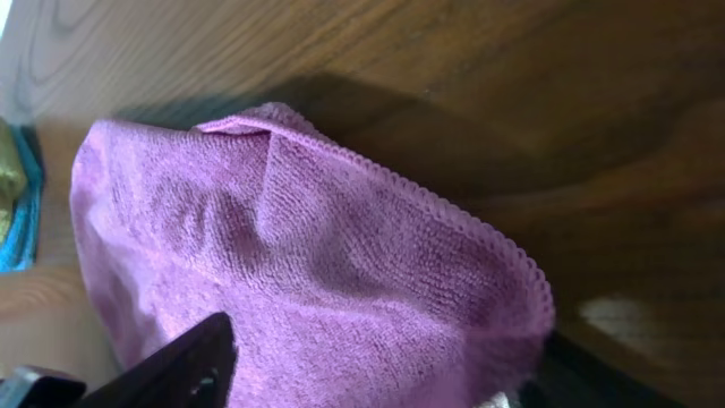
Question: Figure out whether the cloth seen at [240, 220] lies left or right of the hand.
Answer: left

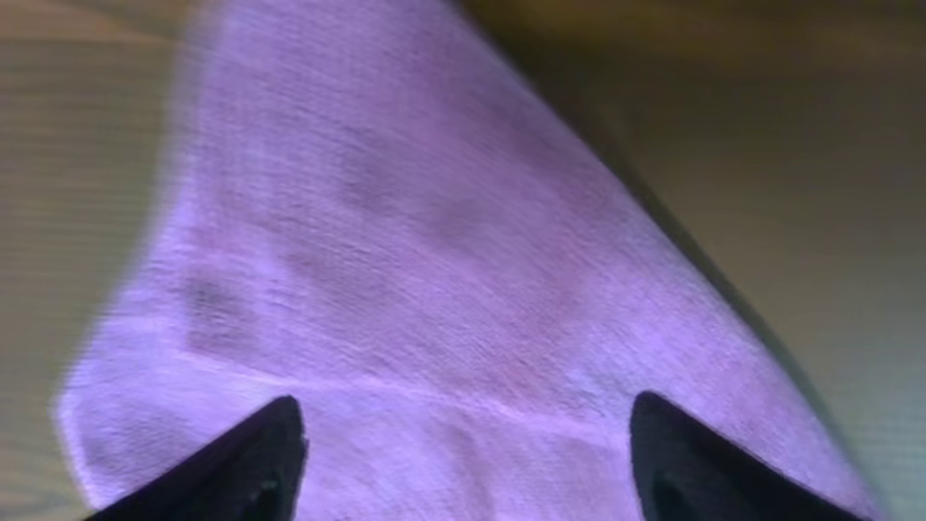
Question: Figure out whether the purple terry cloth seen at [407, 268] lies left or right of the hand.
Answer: left

